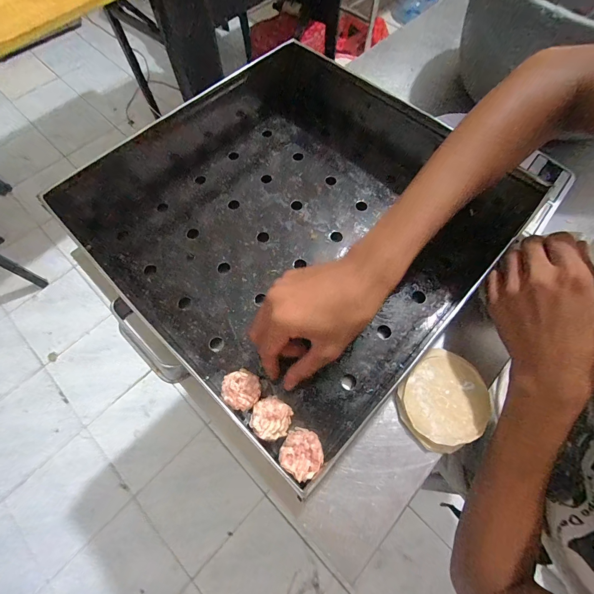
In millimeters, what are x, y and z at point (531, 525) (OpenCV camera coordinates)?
(215, 210, 277)

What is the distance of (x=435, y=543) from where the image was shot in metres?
0.905

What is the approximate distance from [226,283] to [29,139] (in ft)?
6.342

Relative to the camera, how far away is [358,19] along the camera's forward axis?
1.628m

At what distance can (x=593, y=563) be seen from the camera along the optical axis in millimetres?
232

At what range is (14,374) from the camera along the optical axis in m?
1.132

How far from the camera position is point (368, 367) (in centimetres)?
33.1

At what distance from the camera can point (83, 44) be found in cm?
178.2

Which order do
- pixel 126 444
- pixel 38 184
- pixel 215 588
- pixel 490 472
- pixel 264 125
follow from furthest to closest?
pixel 38 184 → pixel 126 444 → pixel 215 588 → pixel 264 125 → pixel 490 472

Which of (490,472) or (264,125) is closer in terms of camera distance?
(490,472)

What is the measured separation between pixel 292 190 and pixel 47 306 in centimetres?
128.1

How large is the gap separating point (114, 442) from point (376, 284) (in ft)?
3.816

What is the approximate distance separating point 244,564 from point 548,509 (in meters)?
0.948

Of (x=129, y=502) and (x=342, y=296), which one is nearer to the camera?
(x=342, y=296)

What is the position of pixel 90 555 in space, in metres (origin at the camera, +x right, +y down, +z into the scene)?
(-0.617, 0.773, 0.903)

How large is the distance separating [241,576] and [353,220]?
1076 mm

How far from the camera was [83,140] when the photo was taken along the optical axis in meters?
1.558

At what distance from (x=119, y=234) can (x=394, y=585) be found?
3.859 ft

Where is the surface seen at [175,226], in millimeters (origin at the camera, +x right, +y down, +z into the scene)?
(-160, -92, 397)

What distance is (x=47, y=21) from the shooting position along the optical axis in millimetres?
765

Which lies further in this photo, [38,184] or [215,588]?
[38,184]

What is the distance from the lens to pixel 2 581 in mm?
884

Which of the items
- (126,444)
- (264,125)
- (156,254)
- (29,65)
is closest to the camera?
(156,254)
